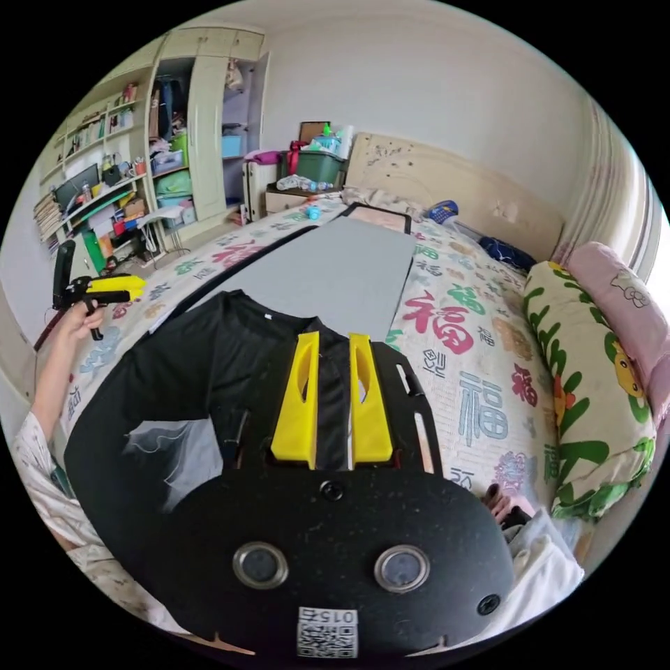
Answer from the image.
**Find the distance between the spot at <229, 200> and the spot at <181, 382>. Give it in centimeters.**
About 366 centimetres, straight-line.

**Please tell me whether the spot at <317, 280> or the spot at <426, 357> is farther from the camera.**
Farther: the spot at <317, 280>

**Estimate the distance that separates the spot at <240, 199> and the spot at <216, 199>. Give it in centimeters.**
Looks like 60 centimetres.

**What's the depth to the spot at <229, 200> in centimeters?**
The spot at <229, 200> sits about 257 centimetres away.

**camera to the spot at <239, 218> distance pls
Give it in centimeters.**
About 243 centimetres from the camera.

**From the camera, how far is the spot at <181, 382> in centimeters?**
It's roughly 35 centimetres from the lens.

